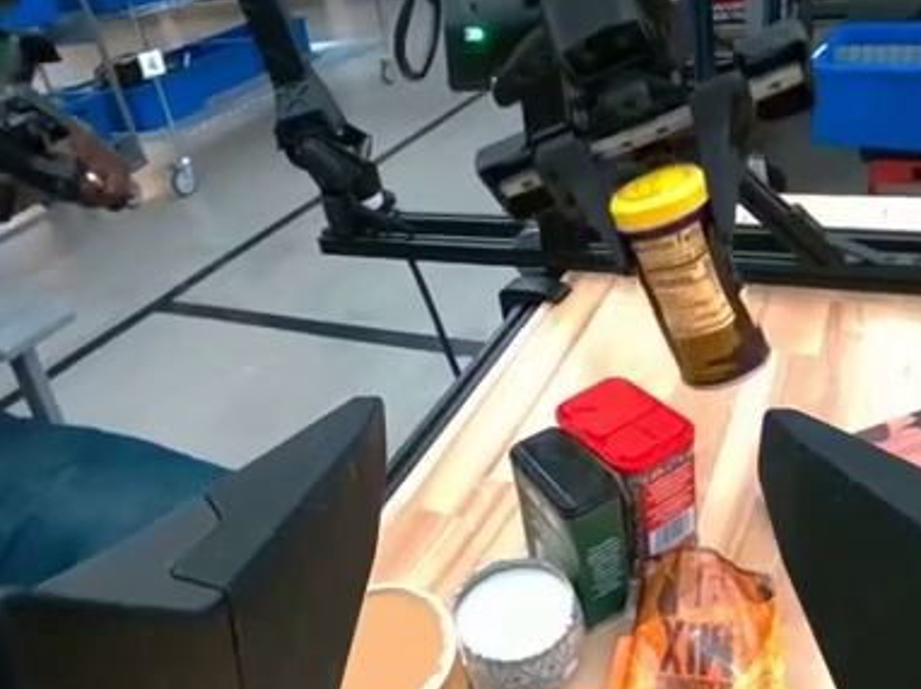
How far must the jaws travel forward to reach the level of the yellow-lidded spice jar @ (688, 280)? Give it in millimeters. 264 millimeters
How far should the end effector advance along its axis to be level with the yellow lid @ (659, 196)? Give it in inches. 10.6 inches
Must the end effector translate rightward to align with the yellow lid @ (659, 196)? yes
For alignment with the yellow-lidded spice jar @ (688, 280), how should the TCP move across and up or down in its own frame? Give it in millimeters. 78 millimeters to the right, then 68 millimeters down
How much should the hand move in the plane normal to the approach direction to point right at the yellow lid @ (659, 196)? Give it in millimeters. 62 millimeters to the right, then 27 millimeters down
